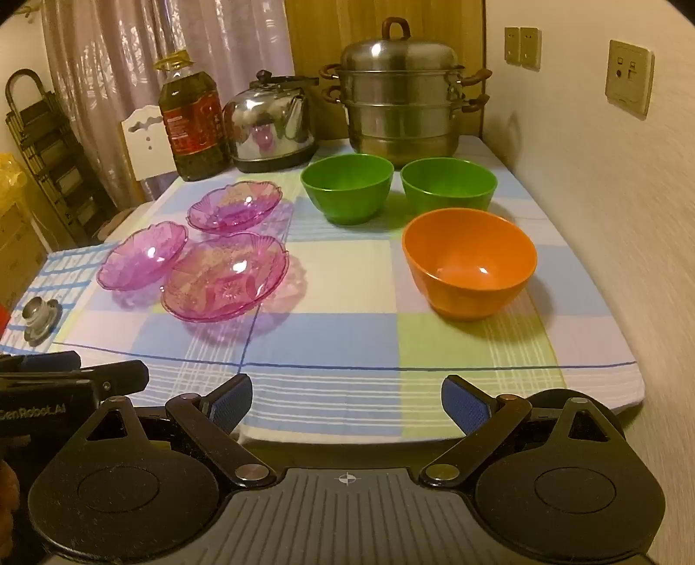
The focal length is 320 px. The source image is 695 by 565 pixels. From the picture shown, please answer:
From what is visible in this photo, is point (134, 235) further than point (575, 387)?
Yes

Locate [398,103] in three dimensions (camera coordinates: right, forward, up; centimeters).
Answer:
(10.0, 54.4, 38.2)

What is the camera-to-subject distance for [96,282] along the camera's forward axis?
19.31 inches

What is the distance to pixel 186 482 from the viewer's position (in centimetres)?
4.8

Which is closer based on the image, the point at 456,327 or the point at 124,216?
the point at 456,327

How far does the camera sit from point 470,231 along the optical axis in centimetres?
38.6

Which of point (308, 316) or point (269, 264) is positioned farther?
point (269, 264)

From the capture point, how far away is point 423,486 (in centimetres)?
5.3

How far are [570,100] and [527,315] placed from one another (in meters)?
0.367

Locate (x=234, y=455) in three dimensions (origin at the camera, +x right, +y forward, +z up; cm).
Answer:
(-2.4, 6.0, -3.3)

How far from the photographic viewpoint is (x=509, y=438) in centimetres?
6.5

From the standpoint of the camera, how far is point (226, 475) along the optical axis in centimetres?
5.4

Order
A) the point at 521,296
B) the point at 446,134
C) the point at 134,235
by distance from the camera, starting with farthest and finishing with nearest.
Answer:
1. the point at 446,134
2. the point at 134,235
3. the point at 521,296

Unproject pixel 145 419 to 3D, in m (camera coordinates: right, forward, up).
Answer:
(-0.054, 0.071, -0.032)

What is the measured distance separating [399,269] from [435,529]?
1.324 ft

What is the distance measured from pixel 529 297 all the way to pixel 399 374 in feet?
0.668

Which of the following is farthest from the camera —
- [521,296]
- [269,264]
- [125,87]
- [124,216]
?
[124,216]

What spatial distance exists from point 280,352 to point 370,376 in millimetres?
105

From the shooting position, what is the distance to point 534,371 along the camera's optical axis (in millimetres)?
296

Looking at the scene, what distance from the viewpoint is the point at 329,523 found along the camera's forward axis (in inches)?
1.70

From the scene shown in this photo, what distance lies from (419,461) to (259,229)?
0.443m

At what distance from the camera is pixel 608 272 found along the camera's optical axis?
0.343 meters

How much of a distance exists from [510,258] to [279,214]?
40.5 centimetres
